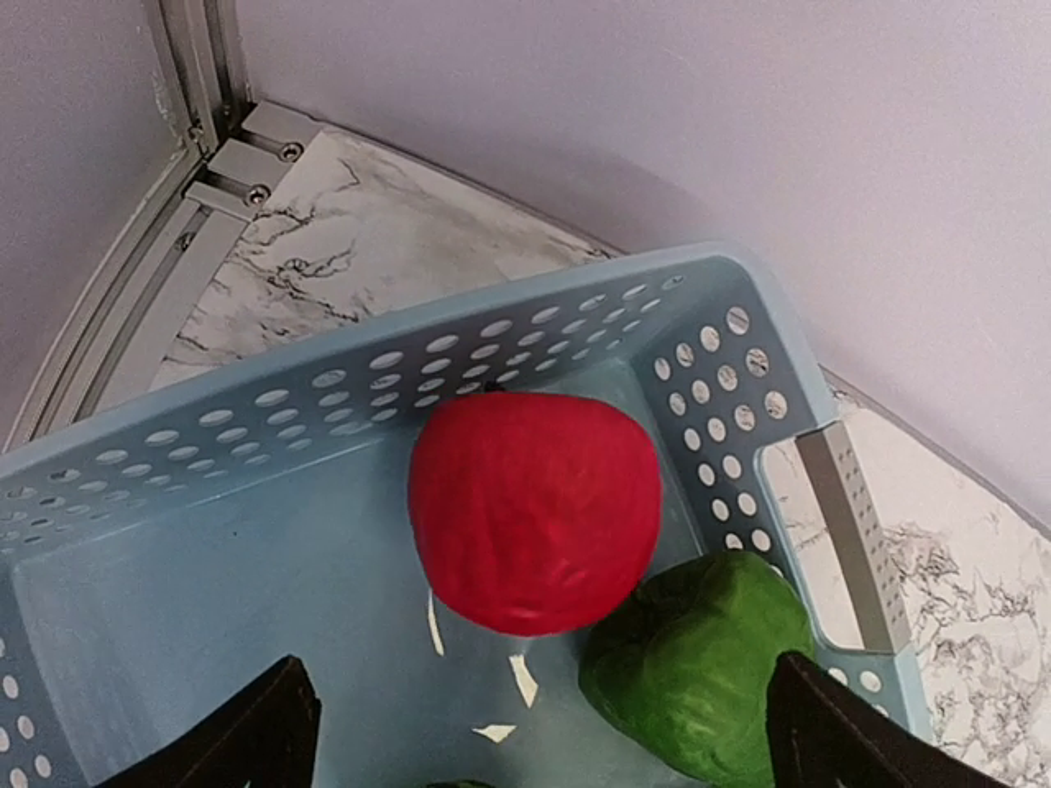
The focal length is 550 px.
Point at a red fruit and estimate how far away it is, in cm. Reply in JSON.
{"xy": [534, 488], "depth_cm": 13.6}
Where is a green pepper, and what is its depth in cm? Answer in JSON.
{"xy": [677, 668], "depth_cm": 14.3}
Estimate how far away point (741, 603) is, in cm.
15.2
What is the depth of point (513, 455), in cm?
13.9
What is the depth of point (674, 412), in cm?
21.2
